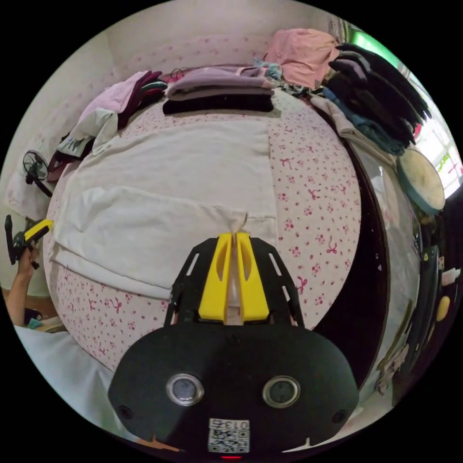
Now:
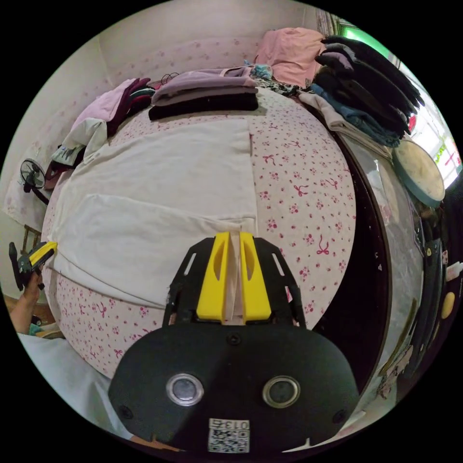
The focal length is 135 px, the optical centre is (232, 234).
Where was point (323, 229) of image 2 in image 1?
[333, 230]
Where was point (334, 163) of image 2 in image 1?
[343, 169]
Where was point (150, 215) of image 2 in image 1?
[172, 210]
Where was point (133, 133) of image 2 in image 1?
[146, 126]
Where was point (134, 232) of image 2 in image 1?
[155, 226]
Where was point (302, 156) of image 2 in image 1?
[315, 161]
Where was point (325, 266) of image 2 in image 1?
[333, 264]
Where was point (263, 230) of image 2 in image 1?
[282, 229]
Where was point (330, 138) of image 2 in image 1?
[339, 144]
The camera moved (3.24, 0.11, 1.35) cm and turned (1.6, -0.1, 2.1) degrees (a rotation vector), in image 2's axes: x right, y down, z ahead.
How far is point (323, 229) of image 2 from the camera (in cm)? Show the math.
In image 1: (333, 230)
Lens distortion: too large to triangulate
Estimated depth ≈ 18.2 cm
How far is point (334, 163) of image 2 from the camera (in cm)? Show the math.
In image 1: (343, 169)
Lens distortion: too large to triangulate
Estimated depth ≈ 22.8 cm
